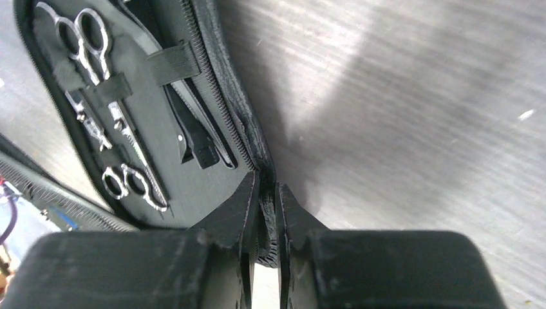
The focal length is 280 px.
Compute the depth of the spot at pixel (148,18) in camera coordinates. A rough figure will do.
About 16 cm.

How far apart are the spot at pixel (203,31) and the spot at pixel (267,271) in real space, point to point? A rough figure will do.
My estimate is 17 cm.

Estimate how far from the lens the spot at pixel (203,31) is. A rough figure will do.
Depth: 14 cm.

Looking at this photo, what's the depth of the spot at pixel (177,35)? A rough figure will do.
I'd estimate 16 cm.

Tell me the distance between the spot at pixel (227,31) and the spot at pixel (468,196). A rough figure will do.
Estimated: 14 cm.

